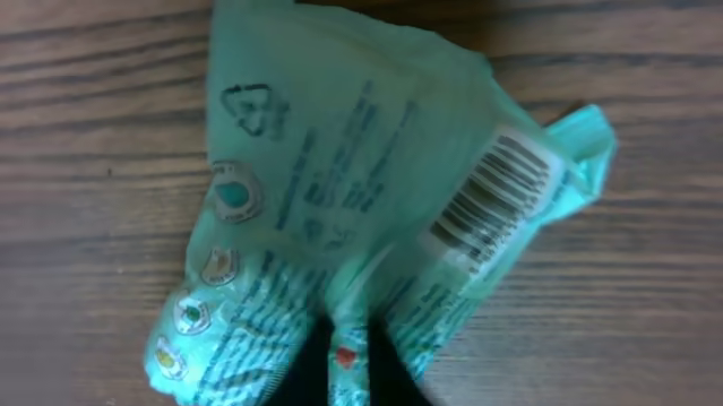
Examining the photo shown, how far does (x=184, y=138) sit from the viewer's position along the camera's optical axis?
92 millimetres

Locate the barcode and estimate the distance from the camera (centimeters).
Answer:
(495, 192), 7.7 centimeters

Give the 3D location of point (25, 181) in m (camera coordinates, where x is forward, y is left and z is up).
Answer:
(0.103, 0.097, 0.006)

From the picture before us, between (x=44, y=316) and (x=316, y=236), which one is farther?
(x=44, y=316)

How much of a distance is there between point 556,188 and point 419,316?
0.042 metres

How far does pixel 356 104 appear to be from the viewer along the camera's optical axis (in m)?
0.075

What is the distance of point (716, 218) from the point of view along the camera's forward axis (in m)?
0.090

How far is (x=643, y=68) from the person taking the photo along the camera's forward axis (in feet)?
0.245

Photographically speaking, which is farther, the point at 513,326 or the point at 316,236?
the point at 513,326

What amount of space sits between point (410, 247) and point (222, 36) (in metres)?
0.060

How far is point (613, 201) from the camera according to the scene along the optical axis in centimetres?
9.0

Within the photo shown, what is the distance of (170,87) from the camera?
8.6 centimetres

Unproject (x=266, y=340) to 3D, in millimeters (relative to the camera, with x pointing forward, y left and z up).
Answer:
(95, 25, -36)

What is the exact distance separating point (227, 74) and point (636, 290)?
121 millimetres

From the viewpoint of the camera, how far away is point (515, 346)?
119 millimetres

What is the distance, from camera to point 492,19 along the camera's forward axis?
0.239 ft

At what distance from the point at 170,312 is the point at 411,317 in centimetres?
6.5
